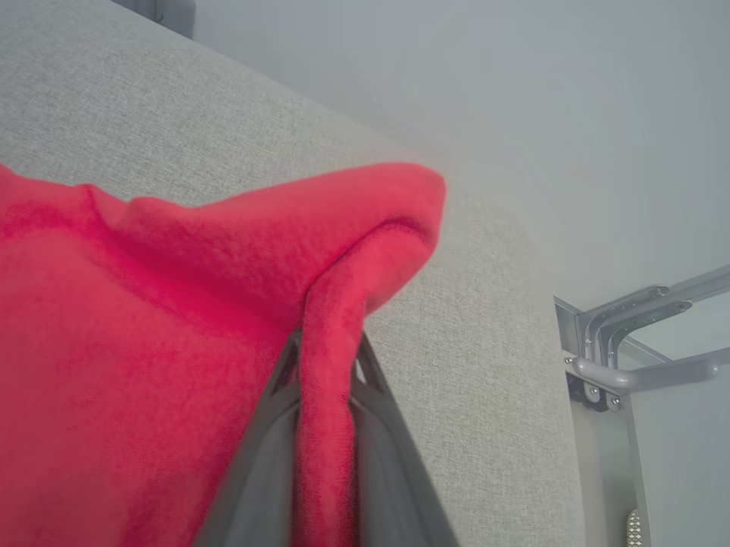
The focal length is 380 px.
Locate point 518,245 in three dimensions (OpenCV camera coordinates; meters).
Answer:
(0.138, -0.024, 0.360)

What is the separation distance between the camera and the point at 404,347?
0.230m

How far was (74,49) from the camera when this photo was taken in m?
0.224

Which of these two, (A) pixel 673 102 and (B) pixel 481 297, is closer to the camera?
(B) pixel 481 297

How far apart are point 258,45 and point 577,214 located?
0.525 metres

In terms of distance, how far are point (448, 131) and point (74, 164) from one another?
1.572 ft

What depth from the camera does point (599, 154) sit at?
542mm

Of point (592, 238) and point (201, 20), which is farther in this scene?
point (592, 238)

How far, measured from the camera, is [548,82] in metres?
0.486

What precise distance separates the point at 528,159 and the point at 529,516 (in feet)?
1.628

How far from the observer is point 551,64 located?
470mm

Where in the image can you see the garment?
[64,305]

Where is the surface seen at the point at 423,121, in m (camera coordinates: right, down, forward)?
(0.079, -0.209, 0.551)

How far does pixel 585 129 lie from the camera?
1.707 feet

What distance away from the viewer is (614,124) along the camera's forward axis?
20.10 inches

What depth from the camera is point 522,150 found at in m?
0.557

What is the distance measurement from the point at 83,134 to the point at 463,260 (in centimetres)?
26.4
